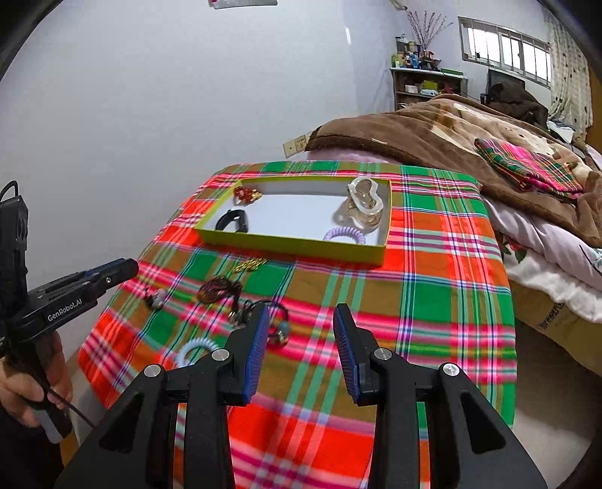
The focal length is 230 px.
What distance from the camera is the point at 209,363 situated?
0.235 feet

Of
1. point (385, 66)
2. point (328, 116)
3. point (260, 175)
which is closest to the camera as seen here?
point (260, 175)

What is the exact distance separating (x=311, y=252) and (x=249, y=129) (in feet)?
3.299

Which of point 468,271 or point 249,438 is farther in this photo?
point 468,271

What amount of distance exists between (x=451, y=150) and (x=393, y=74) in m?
1.871

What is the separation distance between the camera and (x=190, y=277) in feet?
1.002

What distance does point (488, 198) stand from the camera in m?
0.369

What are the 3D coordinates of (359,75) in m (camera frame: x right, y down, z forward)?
(0.465, -1.369, 1.358)

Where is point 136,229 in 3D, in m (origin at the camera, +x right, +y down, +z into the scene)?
(-0.706, -0.099, 0.817)

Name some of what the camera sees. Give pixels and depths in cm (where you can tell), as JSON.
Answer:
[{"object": "red-green-pink plaid cloth", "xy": [433, 301], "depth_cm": 21.1}, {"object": "shallow yellow-green cardboard tray", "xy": [297, 246], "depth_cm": 27.8}, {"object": "dark beaded bracelet", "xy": [216, 289]}]

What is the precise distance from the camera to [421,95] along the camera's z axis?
62.32 inches

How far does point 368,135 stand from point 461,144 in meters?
0.347

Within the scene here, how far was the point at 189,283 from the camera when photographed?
0.979 ft

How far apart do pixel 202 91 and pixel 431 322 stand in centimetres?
110.2

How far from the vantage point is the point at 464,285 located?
21.0 centimetres

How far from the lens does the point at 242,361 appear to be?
77 mm

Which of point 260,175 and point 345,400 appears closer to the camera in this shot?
point 345,400

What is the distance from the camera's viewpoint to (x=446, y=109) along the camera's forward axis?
2.436ft
